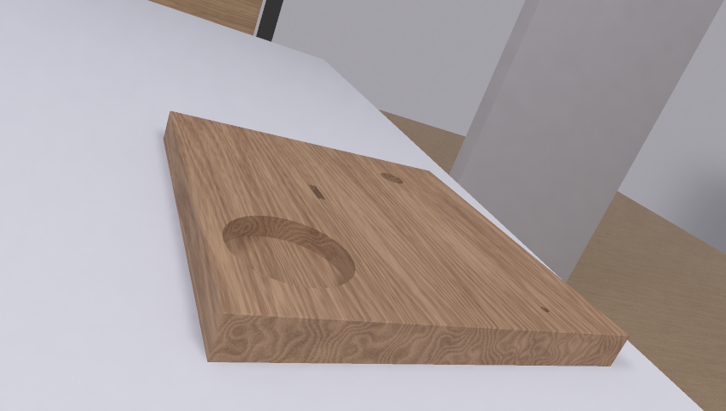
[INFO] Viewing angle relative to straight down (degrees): 71°
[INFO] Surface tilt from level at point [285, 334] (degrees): 90°
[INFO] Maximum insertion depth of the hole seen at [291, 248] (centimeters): 1.0 cm
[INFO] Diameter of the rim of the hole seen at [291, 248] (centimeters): 5.5 cm
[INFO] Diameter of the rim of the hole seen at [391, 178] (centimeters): 1.6 cm
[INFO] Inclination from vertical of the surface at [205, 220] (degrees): 90°
